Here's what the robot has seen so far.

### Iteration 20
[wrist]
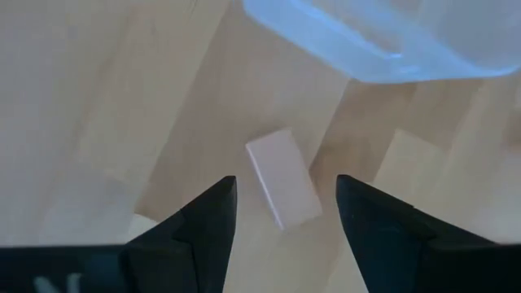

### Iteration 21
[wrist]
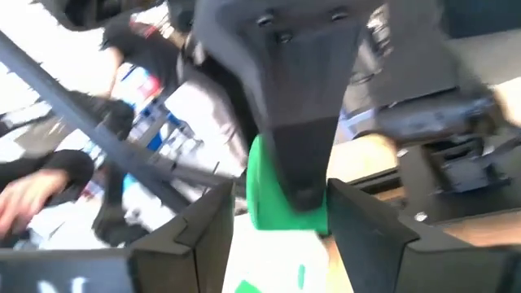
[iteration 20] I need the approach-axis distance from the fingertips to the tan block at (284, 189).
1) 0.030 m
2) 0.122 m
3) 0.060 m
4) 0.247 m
3) 0.060 m
